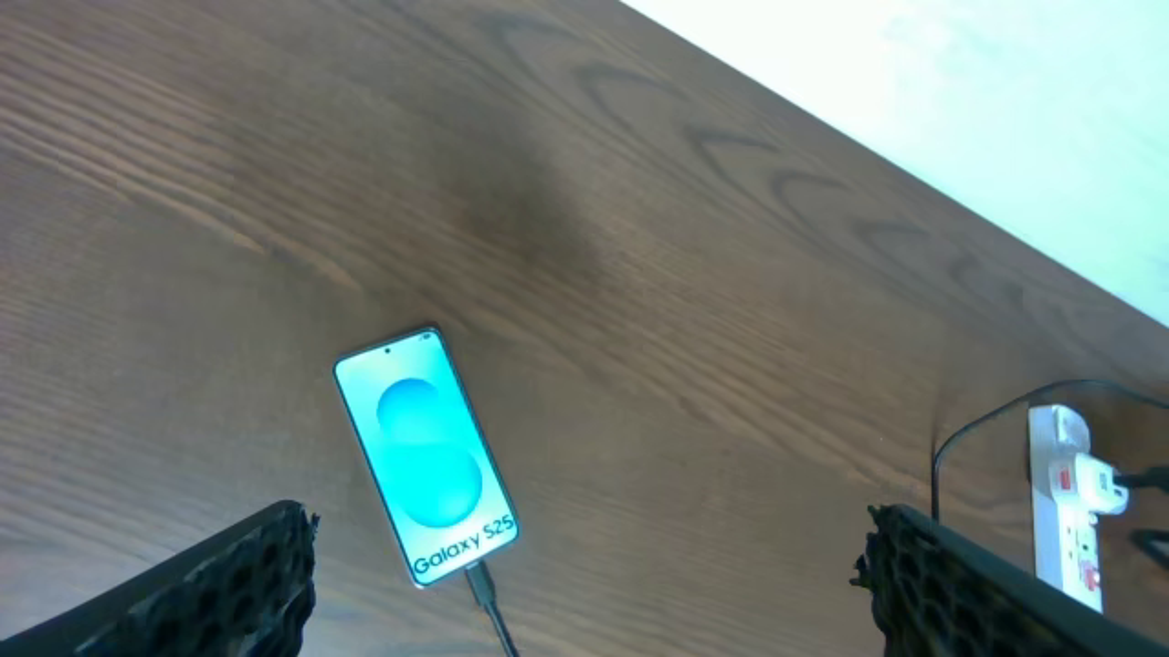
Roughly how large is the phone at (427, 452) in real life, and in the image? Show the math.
True size ≈ 14.4 cm
Edge pixels: (385, 342), (469, 562)
Size in pixels = √((469 − 385)² + (562 − 342)²) = 235 px
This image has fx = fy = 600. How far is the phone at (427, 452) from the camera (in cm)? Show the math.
Depth = focal length × true size / size in pixels = 600 × 14.4 / 235 = 36.8 cm
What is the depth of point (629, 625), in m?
0.394
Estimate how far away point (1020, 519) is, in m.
0.573
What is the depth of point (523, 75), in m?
0.476
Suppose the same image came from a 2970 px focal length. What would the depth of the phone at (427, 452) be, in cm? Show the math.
Depth = focal length × true size / size in pixels = 2970 × 14.4 / 235 = 182.0 cm
